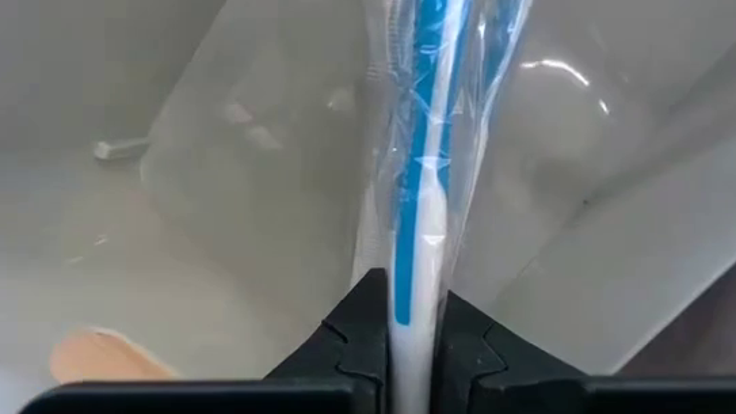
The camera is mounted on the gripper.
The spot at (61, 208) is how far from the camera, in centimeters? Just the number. 11.3
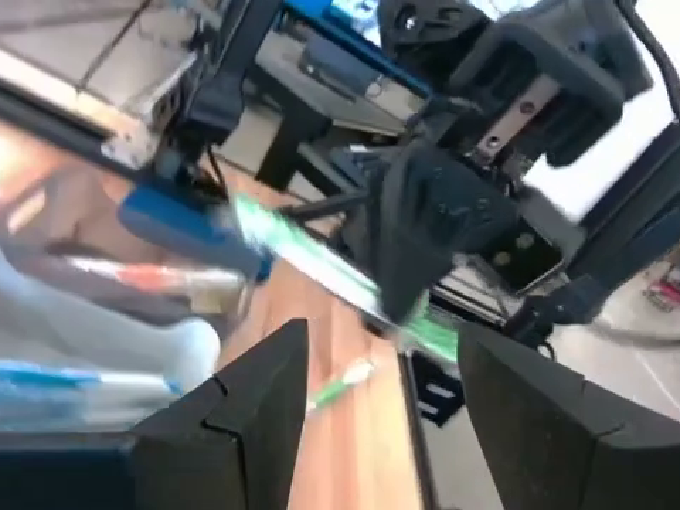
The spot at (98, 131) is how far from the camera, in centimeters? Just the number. 61.8
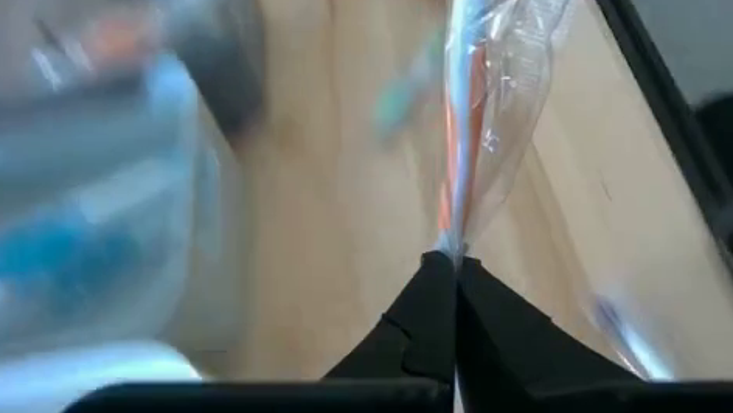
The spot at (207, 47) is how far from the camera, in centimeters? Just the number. 34.3
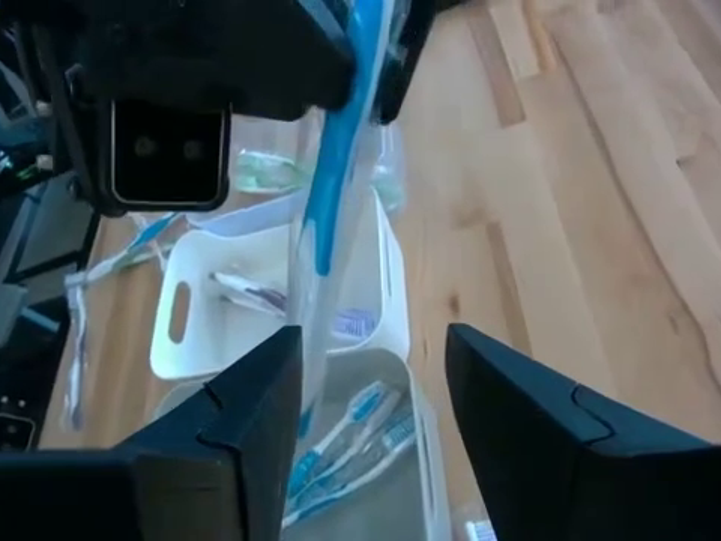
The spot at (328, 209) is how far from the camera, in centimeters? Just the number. 11.3
